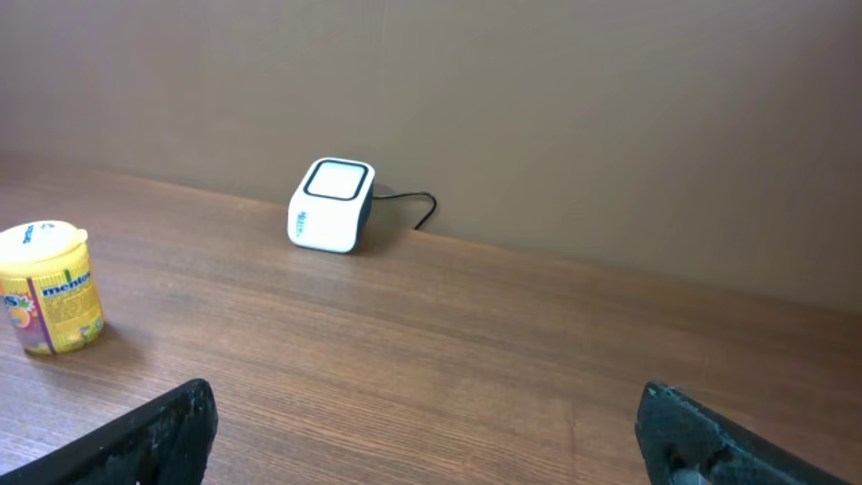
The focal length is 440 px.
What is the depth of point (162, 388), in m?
0.326
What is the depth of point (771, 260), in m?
0.584
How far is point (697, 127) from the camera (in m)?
0.537
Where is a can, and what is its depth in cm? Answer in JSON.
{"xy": [51, 301], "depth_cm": 32.3}
